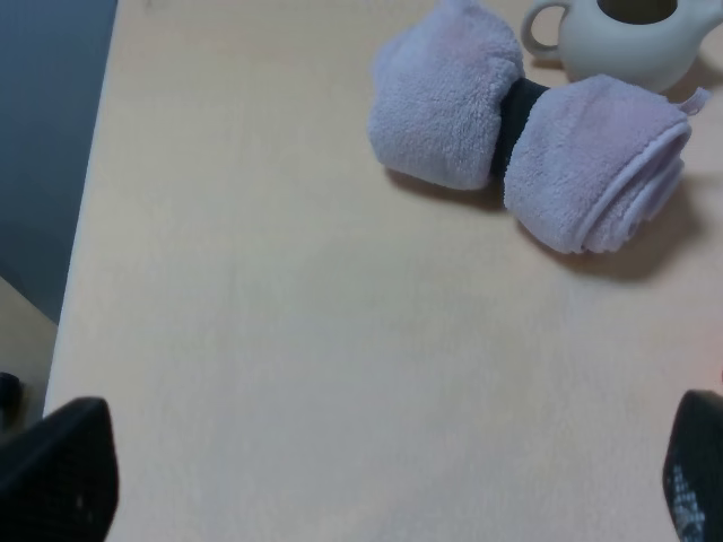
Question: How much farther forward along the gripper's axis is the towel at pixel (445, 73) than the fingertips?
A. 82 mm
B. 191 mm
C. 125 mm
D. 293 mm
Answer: D

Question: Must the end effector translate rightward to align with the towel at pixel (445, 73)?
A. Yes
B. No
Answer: A

